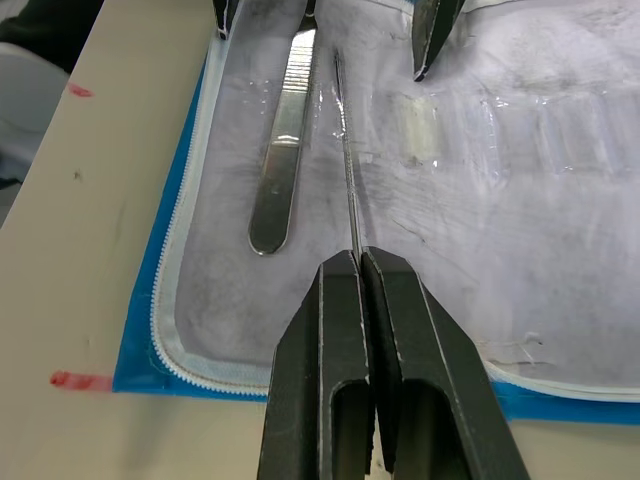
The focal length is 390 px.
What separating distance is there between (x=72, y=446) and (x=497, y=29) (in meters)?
0.205

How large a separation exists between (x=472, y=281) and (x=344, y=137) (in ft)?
0.209

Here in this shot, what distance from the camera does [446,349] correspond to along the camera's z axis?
0.202ft

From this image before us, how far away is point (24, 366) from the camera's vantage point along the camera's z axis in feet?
0.346

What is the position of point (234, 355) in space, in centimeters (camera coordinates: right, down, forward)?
(-2.3, 3.2, 10.5)

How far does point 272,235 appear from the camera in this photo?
118mm

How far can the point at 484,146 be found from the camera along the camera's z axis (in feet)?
0.464

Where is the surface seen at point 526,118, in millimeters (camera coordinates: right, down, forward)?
(77, -45, 146)

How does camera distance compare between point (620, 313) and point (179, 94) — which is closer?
point (620, 313)

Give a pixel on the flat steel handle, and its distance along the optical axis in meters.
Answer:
(280,150), 0.131 meters

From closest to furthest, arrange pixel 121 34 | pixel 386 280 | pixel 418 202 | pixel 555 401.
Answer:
pixel 386 280, pixel 555 401, pixel 418 202, pixel 121 34

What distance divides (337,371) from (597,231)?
117mm

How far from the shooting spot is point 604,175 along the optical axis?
0.456 feet

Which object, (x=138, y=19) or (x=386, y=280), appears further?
(x=138, y=19)

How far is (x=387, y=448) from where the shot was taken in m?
0.063

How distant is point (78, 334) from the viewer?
11.0 cm

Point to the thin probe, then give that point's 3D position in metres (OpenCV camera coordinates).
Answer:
(346, 161), at (0.009, -0.025, 0.132)

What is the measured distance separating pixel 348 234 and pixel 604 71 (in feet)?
0.391

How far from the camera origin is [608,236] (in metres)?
0.129
